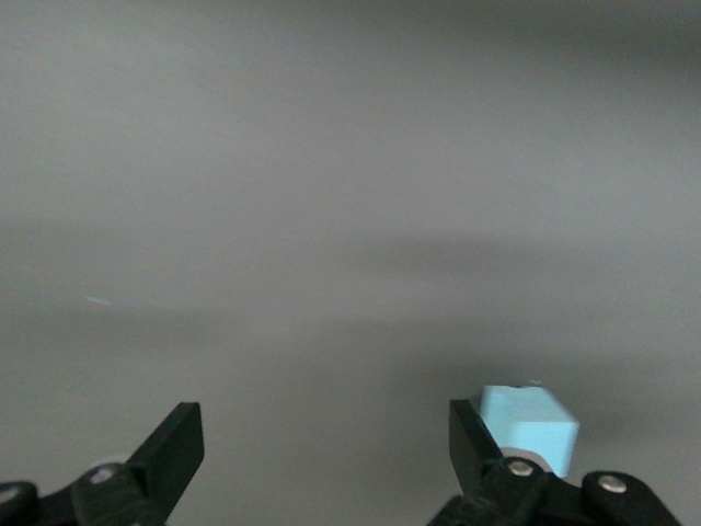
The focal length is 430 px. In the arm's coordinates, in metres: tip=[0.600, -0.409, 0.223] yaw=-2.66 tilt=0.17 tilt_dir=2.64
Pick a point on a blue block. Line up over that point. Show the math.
Blue block: at (524, 416)
Spot straight below the gripper: (317, 279)
Offset right in the image ≈ 0.176 m
Offset up in the image ≈ -0.118 m
Image right, in the arm's axes = (cos(yaw), sin(yaw)) = (cos(-2.66), sin(-2.66)) = (-0.886, -0.463)
Image up, in the arm's axes = (-sin(yaw), cos(yaw)) = (0.463, -0.886)
Move = offset right × image right + offset up × image up = 0.176 × (-0.886, -0.463) + (-0.118) × (0.463, -0.886) = (-0.211, 0.023) m
Goal = tip + move = (0.600, -0.409) + (-0.211, 0.023) = (0.389, -0.386) m
Distance to move = √((-0.211)² + 0.023²) = 0.212 m
Lined up before the move (within 0.02 m)? 0.212 ≥ 0.02, so no
